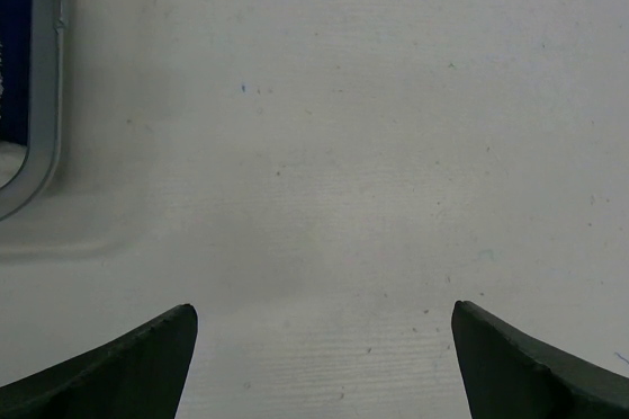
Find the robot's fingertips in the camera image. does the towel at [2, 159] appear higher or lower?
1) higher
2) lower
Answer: 1
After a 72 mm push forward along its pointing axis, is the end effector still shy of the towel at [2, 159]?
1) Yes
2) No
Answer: 1
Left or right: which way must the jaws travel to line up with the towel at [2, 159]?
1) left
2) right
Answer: 1
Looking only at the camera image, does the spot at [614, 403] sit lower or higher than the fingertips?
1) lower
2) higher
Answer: 1
